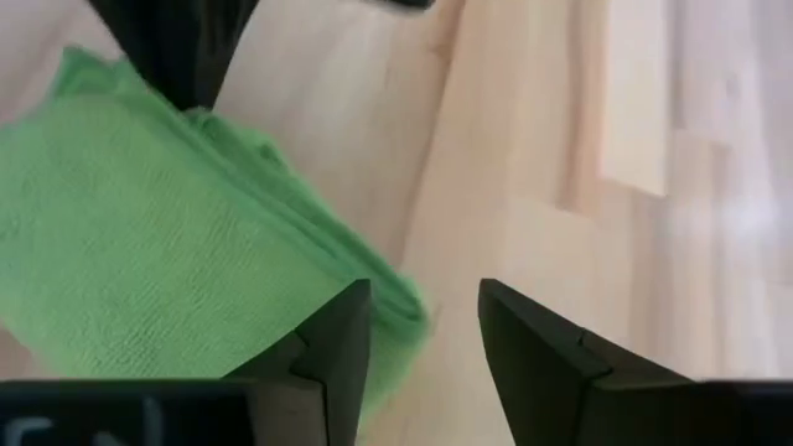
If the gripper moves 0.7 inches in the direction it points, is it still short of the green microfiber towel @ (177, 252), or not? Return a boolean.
true
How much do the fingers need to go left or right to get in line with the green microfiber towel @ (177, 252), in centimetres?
8.8 centimetres to the left to line up with the green microfiber towel @ (177, 252).
